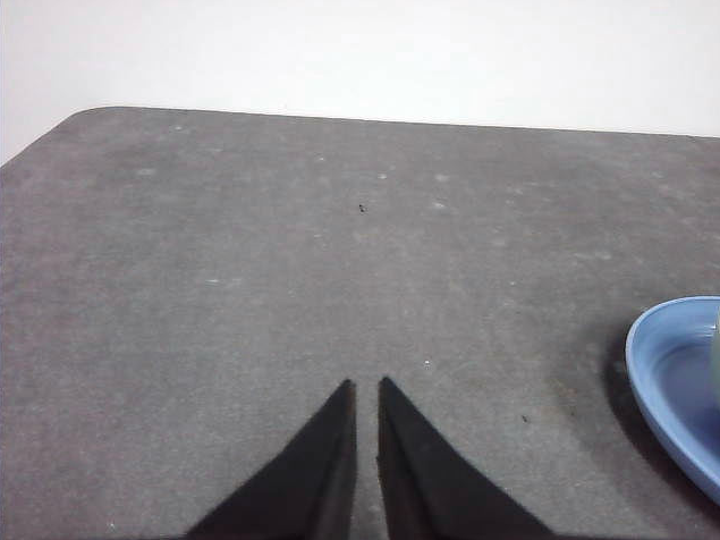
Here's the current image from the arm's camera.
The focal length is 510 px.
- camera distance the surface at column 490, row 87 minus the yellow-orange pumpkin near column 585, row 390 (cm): not in the image
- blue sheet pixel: no blue sheet in view
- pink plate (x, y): pink plate not visible
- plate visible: yes
